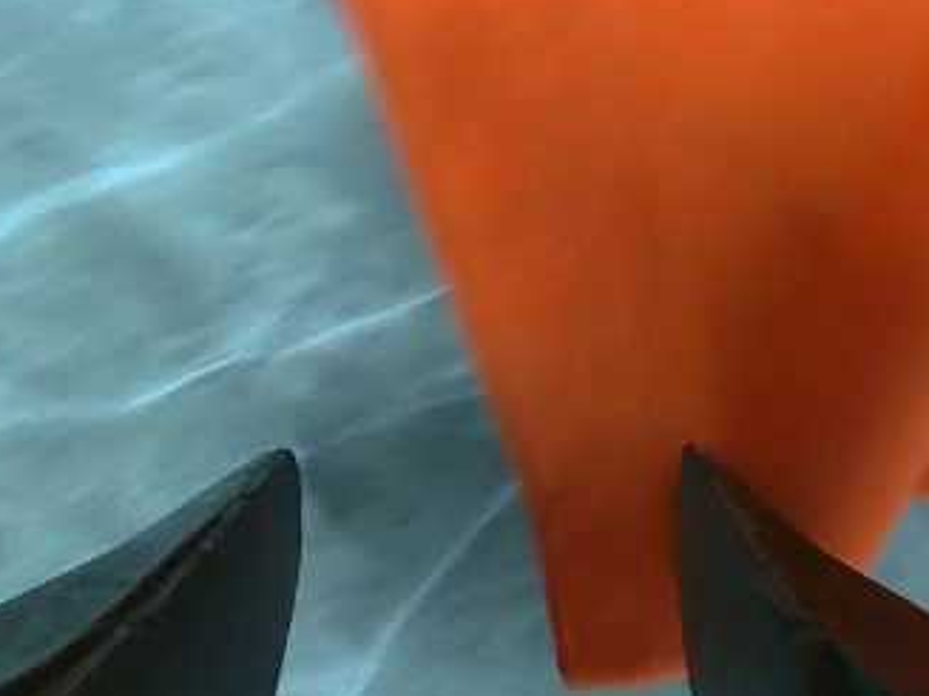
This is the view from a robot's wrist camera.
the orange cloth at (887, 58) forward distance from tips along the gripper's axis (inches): 1.0
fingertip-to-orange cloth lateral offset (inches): 1.8 to the right
